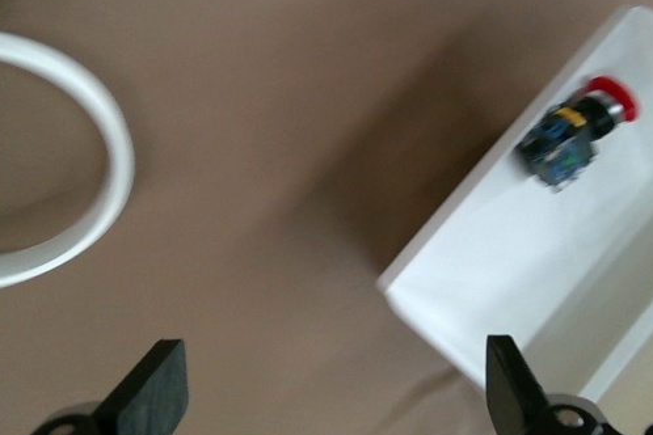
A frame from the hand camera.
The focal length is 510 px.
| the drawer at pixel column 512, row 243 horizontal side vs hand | right |
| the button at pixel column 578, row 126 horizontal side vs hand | right |
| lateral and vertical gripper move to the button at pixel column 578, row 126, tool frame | 0.138 m right and 0.068 m up |
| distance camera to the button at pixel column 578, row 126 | 0.312 m |
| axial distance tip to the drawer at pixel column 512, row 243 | 0.208 m |
